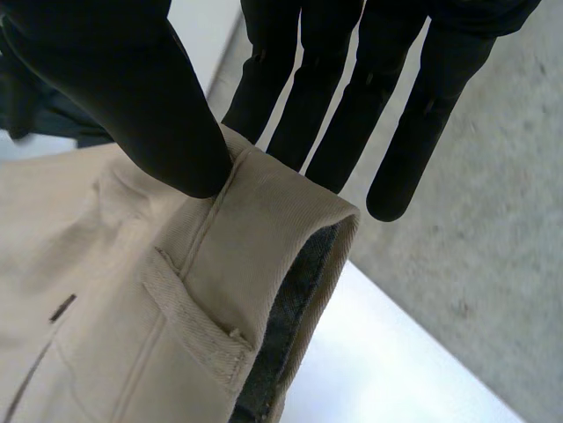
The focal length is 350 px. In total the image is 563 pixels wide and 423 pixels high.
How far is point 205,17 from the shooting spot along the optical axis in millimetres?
932

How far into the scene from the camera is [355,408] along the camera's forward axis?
1.334 feet

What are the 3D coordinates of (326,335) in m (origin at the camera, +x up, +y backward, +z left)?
(-0.180, -0.491, -0.069)

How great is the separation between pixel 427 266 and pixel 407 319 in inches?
3.86

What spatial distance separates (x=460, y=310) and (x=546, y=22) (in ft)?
1.454

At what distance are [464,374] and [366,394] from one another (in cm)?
21.9

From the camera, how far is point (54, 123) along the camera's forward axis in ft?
1.792

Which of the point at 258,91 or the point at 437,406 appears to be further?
the point at 437,406

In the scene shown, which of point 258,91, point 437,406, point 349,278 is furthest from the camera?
point 349,278

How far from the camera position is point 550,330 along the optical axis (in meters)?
0.493

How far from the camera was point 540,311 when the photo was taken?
49.9 centimetres

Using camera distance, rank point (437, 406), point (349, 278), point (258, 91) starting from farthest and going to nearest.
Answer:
point (349, 278), point (437, 406), point (258, 91)

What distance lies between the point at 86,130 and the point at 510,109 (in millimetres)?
666

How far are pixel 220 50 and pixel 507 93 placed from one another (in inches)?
29.44

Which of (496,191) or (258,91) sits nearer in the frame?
(258,91)

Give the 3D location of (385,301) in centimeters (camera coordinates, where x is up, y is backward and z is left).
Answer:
(-16.6, -61.6, -19.1)

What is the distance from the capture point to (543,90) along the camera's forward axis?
1.602 feet

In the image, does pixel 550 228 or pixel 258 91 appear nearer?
pixel 258 91

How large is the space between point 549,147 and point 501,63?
14.4 cm

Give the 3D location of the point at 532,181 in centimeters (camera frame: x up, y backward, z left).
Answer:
(3.9, -50.0, -37.0)

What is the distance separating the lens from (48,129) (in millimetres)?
539

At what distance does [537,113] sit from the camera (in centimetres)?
49.4

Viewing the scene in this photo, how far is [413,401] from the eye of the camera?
44.5 cm
